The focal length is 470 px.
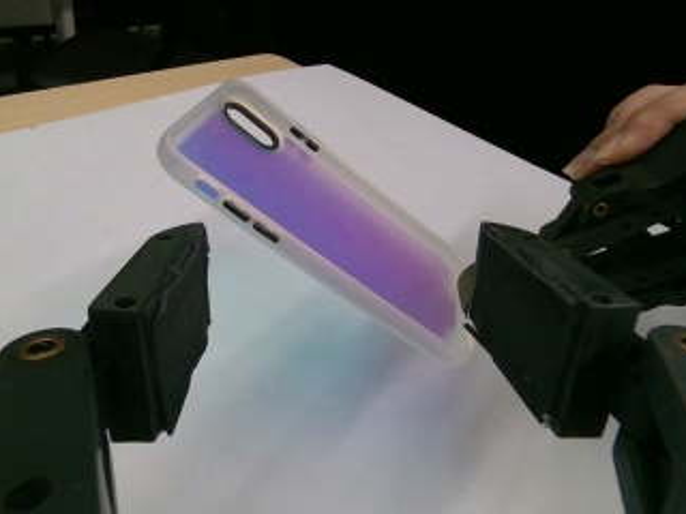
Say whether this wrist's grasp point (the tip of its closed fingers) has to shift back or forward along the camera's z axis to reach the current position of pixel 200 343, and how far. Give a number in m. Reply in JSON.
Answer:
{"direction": "back", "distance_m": 0.018}

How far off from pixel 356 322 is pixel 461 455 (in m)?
0.094

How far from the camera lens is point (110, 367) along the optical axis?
7.0cm

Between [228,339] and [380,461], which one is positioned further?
[228,339]

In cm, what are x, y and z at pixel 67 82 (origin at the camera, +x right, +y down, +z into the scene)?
(-51.7, -32.9, 83.6)

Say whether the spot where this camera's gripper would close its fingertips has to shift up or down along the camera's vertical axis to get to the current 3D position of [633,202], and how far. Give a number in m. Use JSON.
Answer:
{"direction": "up", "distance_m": 0.022}

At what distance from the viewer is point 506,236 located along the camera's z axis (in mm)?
99

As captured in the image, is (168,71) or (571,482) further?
(168,71)

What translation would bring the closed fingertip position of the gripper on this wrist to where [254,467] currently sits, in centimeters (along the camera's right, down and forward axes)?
(-4.2, 9.3, 9.4)

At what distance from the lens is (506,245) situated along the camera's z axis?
0.096 meters

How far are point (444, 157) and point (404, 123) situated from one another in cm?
7.4

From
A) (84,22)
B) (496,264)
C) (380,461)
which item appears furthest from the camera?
(84,22)

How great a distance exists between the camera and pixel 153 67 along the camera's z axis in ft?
2.567

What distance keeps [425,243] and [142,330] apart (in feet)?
0.613

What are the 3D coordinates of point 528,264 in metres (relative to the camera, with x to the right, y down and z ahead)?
(0.034, 0.001, 0.089)

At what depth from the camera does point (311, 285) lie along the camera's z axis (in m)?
0.302

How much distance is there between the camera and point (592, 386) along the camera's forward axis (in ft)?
0.255

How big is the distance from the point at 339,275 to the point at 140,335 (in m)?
0.108

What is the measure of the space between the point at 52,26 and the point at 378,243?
1810mm

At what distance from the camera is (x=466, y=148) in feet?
1.737

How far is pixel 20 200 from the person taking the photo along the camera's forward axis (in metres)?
0.290

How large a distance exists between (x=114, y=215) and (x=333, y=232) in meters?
0.185

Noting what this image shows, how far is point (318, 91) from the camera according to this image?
54.9 cm

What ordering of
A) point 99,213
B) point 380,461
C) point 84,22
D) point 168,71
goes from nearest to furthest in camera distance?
point 380,461 < point 99,213 < point 168,71 < point 84,22

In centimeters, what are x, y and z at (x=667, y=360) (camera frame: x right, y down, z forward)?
(4.4, 1.4, 6.6)

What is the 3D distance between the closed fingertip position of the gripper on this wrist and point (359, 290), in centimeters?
6.6

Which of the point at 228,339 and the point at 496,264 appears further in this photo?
the point at 228,339
